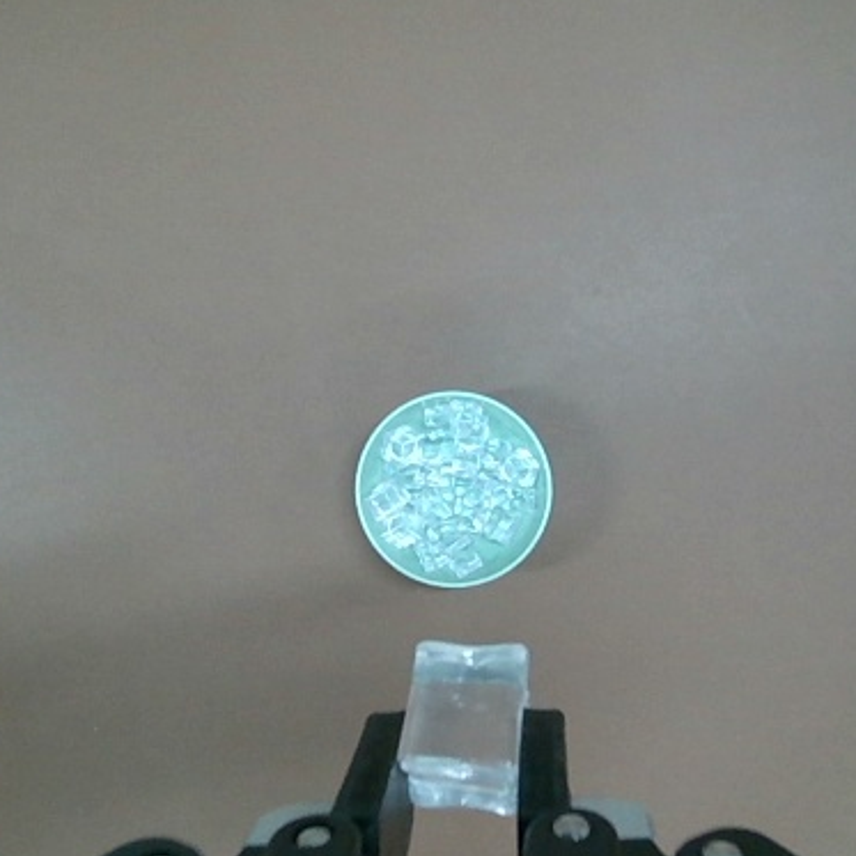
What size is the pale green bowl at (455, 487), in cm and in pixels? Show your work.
Real size ≈ 13.5 cm
Edge pixels: (385, 558), (523, 420)
Size in pixels = √((523 − 385)² + (558 − 420)²) = 195 px
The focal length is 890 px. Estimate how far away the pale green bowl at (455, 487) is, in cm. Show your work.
Depth = focal length × real size / size in pixels = 890 × 13.5 / 195 = 61.6 cm
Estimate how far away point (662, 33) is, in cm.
64.4
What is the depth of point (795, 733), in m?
0.659
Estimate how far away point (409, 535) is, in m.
0.623
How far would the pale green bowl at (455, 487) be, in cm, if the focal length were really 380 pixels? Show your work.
Depth = focal length × real size / size in pixels = 380 × 13.5 / 195 = 26.3 cm
